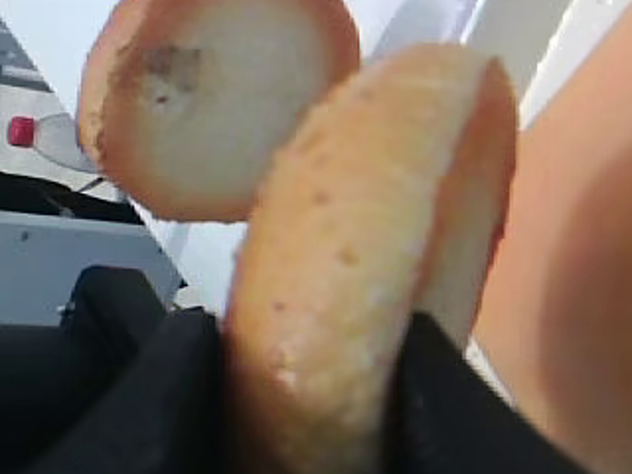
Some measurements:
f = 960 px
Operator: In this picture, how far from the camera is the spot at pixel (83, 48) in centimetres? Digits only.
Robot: 52.8
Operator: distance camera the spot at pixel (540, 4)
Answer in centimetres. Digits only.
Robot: 26.8
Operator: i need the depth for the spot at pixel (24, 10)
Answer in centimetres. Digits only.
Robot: 60.1
